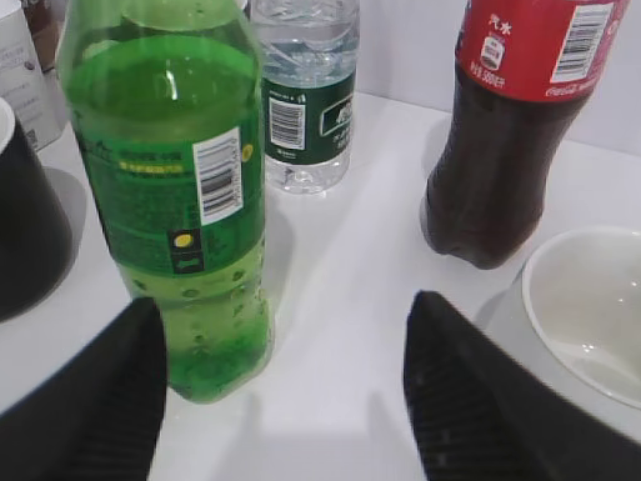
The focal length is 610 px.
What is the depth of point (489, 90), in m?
0.258
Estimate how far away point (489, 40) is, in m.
0.246
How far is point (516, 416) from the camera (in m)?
0.078
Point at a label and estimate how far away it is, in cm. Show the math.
Location: (530, 45)
Opposite edges: (463, 27), (608, 51)
Apparent size = sqrt((608 - 463)**2 + (51 - 27)**2) = 147 px
Real size ~ 5.7 cm
Depth = focal length * real size / apparent size = 610 * 5.7 / 147 = 23.7 cm
